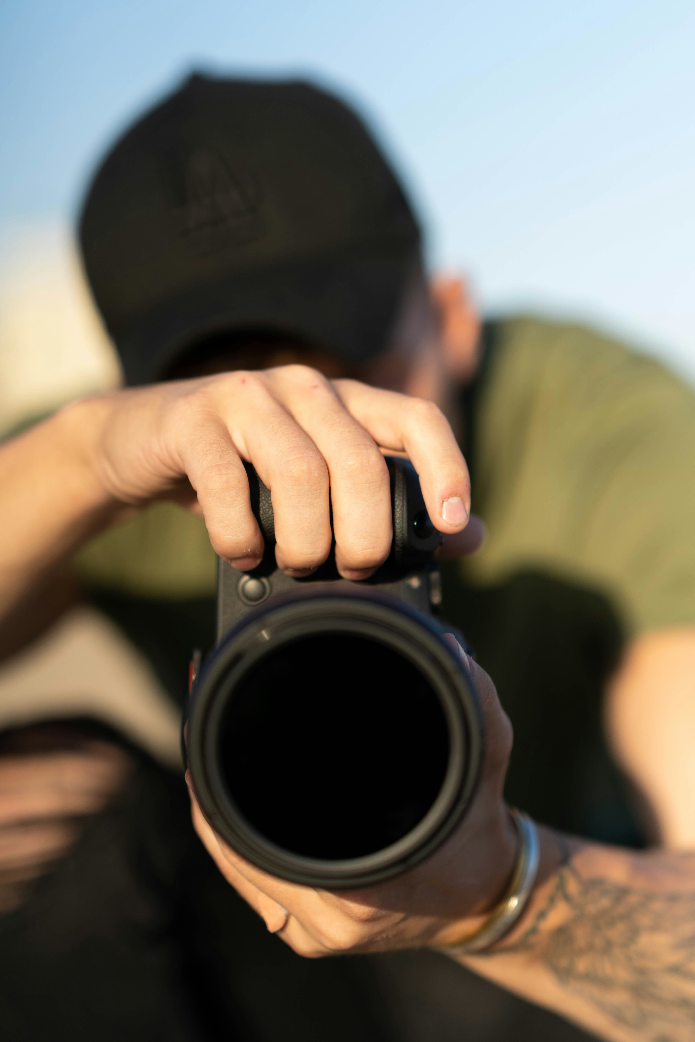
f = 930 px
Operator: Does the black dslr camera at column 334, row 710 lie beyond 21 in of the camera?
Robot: no
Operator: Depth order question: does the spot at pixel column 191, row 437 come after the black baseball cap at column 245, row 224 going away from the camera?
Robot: no
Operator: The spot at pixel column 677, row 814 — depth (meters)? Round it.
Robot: It's roughly 0.42 m from the lens.
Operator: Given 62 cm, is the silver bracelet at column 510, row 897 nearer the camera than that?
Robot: yes
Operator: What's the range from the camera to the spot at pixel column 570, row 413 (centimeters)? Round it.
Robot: The camera is 59 cm from the spot at pixel column 570, row 413.
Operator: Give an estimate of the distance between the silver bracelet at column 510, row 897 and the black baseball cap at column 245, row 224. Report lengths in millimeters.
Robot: The distance is about 347 mm.
